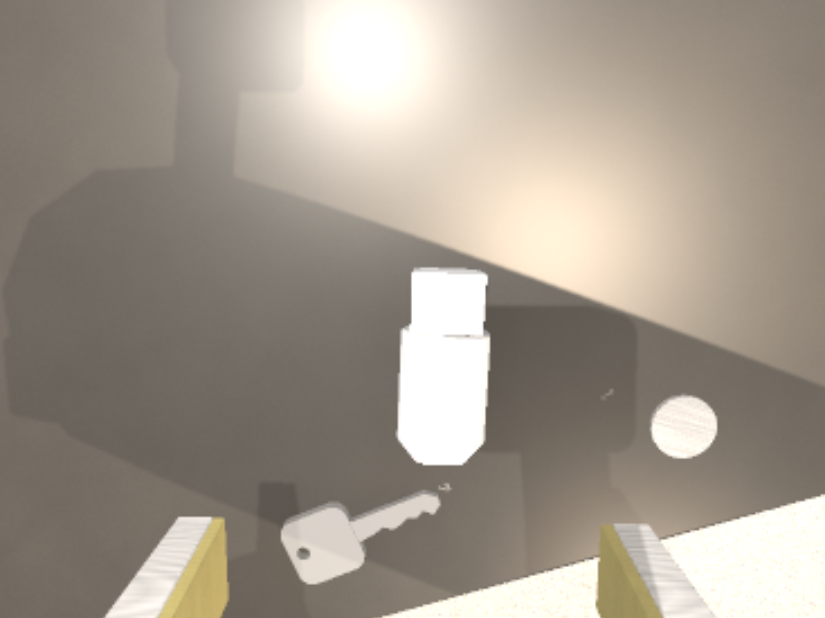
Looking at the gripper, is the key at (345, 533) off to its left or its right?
Pretty sure it's left.
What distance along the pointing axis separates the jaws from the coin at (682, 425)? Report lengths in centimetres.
The coin at (682, 425): 6.5 cm.
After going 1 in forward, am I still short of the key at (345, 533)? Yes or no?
Yes
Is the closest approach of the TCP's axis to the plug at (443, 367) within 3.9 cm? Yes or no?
Yes
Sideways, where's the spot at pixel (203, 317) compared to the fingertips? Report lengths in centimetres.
5.9 cm to the left, approximately.
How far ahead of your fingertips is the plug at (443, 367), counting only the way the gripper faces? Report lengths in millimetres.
About 54 mm.
